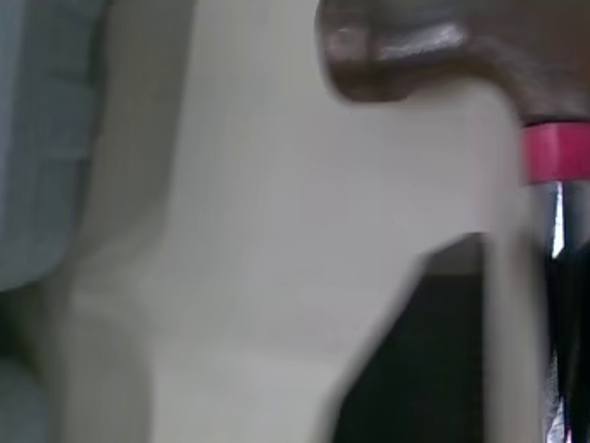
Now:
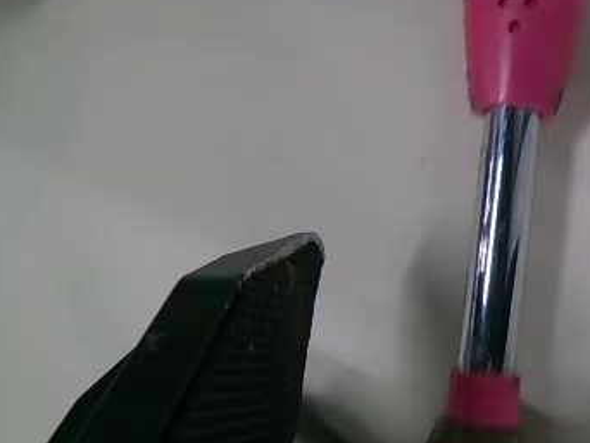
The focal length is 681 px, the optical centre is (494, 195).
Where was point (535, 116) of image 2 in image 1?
moved
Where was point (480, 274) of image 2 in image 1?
moved
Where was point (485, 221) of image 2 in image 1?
moved
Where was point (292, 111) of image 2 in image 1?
hidden
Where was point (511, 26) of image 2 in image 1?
moved
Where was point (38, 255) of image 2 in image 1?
out of view
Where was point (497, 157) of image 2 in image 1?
moved
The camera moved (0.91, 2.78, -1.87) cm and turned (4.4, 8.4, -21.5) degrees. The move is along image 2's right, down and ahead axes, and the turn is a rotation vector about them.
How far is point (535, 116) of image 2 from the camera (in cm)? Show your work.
In image 1: it moved, so can't triangulate
Depth ≈ 11.3 cm
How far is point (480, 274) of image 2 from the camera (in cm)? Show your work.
In image 1: it moved, so can't triangulate
Depth ≈ 11.0 cm
